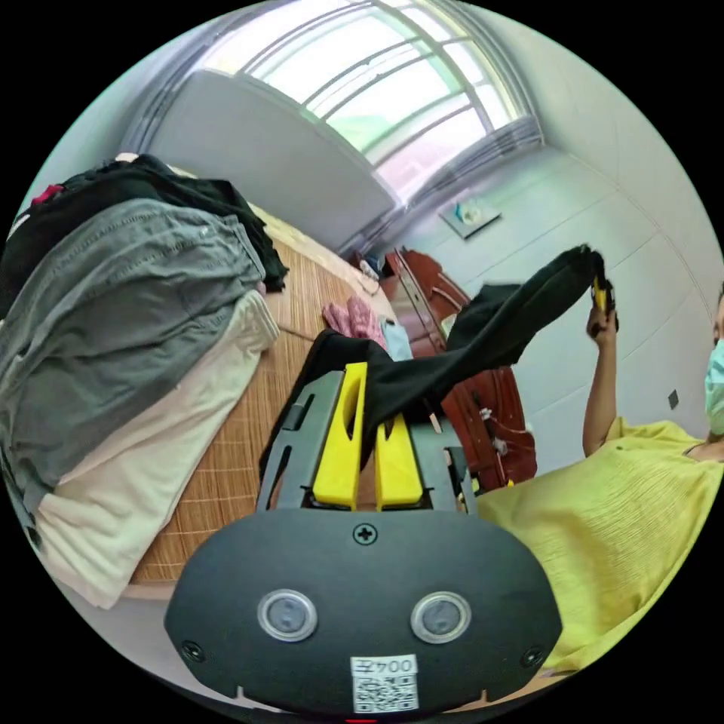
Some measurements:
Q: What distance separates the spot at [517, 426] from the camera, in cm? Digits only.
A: 124.6
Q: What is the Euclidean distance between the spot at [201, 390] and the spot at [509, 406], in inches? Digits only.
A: 67.9
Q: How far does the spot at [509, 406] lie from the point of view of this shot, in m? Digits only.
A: 1.326
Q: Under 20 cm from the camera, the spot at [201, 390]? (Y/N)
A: N
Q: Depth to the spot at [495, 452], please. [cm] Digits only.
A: 120.8
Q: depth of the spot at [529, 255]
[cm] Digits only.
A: 152.4
